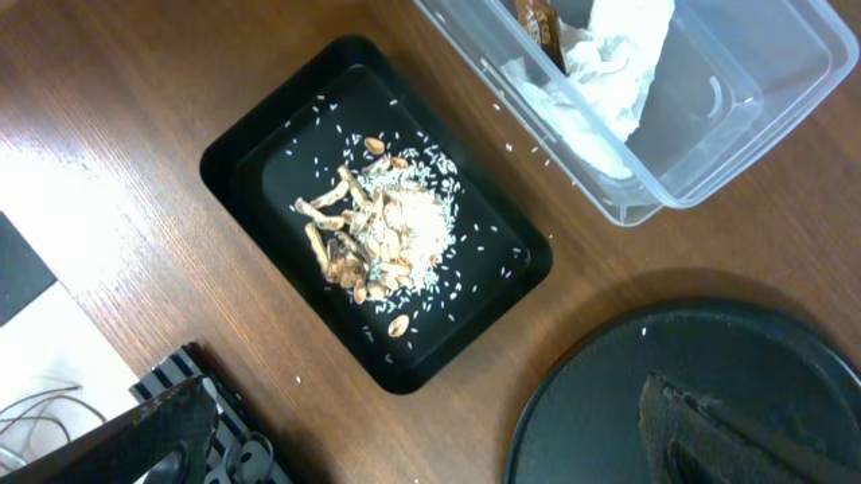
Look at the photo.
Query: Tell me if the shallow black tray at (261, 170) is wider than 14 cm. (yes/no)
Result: yes
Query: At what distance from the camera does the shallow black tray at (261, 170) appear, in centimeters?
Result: approximately 40.7 cm
